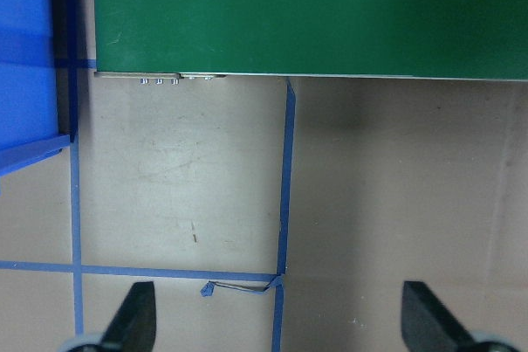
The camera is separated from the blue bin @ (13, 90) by 14.2 in.
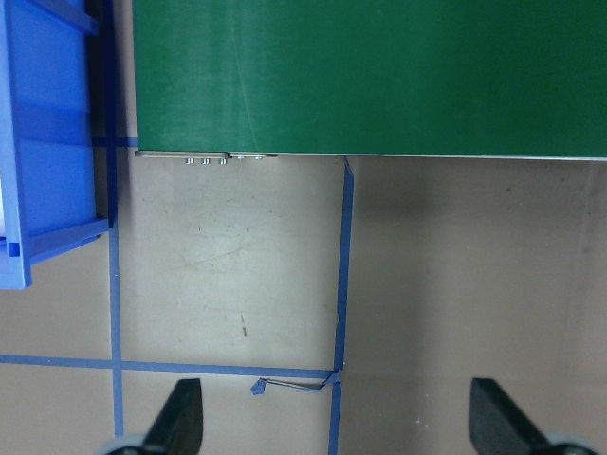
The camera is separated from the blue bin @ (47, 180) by 14.2 in.
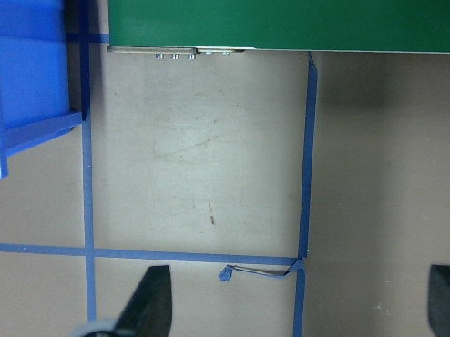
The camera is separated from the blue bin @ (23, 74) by 14.2 in.
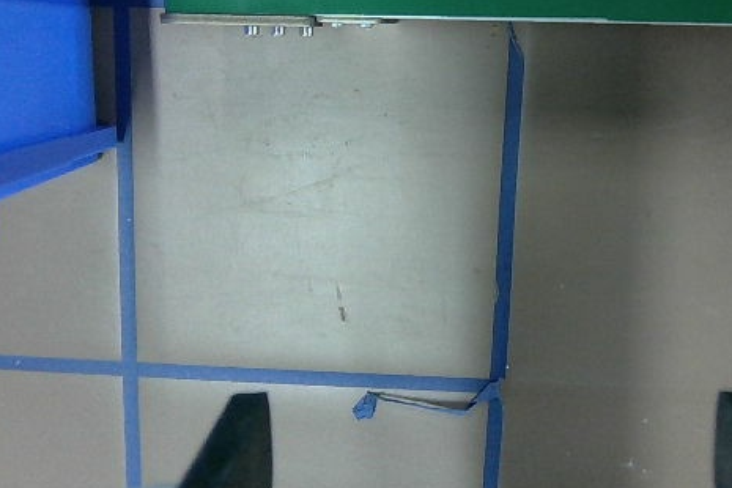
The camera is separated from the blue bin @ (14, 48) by 14.2 in.
